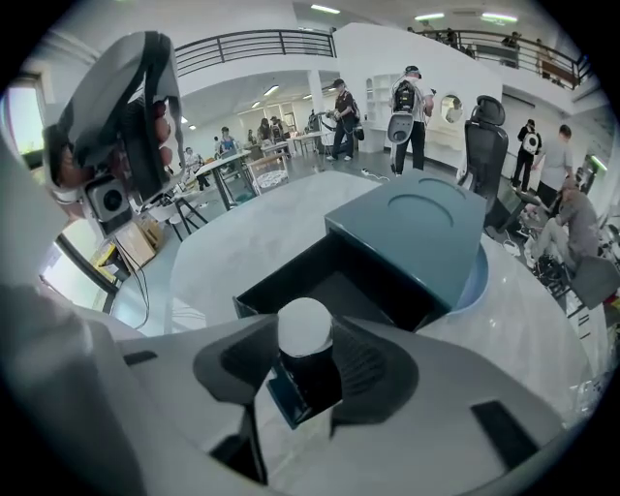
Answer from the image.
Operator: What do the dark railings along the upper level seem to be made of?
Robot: Painted metal
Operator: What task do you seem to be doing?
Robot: I seem to be opening or closing the drawer of a blue-grey box.
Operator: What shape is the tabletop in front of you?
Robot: Rounded, like a circle or oval
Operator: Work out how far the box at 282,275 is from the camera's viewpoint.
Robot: 0.16 metres.
